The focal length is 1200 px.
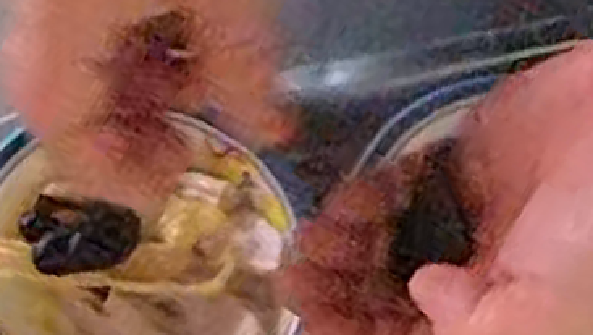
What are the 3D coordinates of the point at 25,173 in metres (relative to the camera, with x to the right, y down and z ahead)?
(-0.095, 0.002, 0.421)

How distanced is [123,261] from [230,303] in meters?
0.042

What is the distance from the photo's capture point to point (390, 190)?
1.282 ft

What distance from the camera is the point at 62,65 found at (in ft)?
1.098

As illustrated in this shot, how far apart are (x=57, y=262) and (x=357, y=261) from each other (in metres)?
0.103

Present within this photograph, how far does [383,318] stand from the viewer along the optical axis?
14.80 inches

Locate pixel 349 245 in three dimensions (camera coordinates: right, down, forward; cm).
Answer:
(1.7, 2.5, 38.6)

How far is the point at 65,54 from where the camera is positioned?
0.334 m

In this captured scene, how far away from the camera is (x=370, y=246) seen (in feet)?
1.265

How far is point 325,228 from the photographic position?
1.279 ft

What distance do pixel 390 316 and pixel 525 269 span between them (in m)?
0.071

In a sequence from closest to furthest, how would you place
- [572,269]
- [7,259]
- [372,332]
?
[572,269] → [372,332] → [7,259]

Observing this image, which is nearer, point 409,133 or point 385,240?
point 385,240

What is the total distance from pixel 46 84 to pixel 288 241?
0.125 meters

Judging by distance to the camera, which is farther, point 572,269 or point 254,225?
point 254,225

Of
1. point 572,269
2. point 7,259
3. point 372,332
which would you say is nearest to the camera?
point 572,269

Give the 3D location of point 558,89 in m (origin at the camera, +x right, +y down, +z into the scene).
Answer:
(0.074, -0.022, 0.340)

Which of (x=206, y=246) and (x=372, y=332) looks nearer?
(x=372, y=332)

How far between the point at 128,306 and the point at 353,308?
90 millimetres

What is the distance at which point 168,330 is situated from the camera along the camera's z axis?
0.425 meters

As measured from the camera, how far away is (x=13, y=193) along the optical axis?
0.419 meters

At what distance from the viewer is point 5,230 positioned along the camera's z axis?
1.363ft

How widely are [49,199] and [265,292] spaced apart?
0.277 ft
